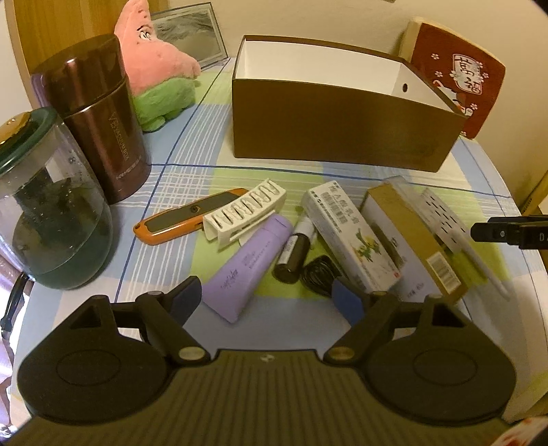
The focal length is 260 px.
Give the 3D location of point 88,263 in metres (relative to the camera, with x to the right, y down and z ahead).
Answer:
(-0.172, 0.043, 0.199)

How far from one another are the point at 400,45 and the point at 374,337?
0.80 meters

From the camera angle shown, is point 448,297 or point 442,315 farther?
point 448,297

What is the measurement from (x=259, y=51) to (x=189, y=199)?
0.34 m

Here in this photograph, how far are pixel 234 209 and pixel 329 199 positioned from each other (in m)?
0.10

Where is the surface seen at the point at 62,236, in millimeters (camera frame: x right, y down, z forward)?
(-169, 15, 160)

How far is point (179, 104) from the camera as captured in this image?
1.260ft

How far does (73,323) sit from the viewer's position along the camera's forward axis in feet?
0.21

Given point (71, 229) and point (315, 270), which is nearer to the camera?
point (71, 229)

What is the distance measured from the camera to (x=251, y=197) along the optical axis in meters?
0.25

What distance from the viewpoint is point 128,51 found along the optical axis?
0.28 meters

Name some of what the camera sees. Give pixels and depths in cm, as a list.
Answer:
- green-lidded jar (48, 216): 14.4 cm
- dark small bottle (295, 257): 23.5 cm
- purple tube (250, 268): 23.1 cm
- pink plush star (154, 65): 30.0 cm
- open brown box (343, 127): 30.5 cm
- white clip (245, 213): 24.0 cm

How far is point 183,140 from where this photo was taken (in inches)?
14.57

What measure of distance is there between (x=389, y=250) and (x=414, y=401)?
8.49 inches

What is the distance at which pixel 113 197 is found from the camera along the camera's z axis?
0.930ft

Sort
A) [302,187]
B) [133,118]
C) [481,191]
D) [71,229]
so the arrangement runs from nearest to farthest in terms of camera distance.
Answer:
[71,229]
[133,118]
[302,187]
[481,191]

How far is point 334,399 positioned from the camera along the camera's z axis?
0.143 feet

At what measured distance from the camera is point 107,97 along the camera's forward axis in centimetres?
19.9
